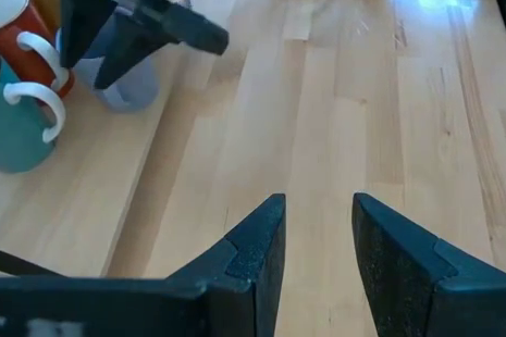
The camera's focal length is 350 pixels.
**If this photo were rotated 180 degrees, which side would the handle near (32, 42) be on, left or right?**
right

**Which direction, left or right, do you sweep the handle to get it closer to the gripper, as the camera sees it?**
right

